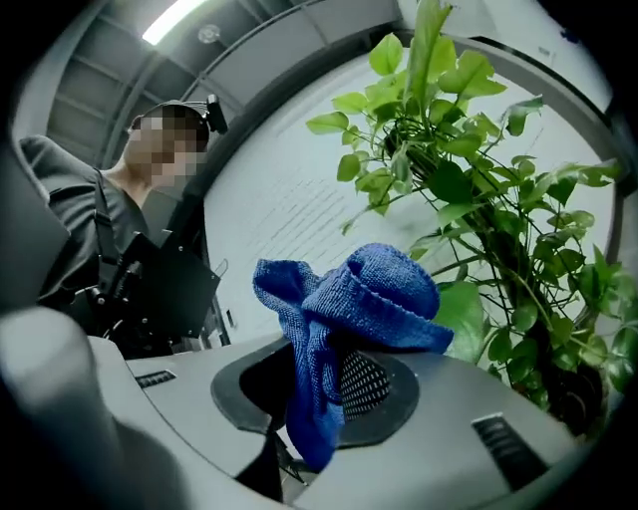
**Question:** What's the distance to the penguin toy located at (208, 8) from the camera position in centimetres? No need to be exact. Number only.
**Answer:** Not in the image

**Question:** What distance separates point (388, 222) from the camera in centimetres? No need to be exact. Number only.
**Answer:** 72

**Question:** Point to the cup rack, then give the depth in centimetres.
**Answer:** Not visible

**Question:** Locate a blue cloth with one point.
**Answer:** (349, 300)

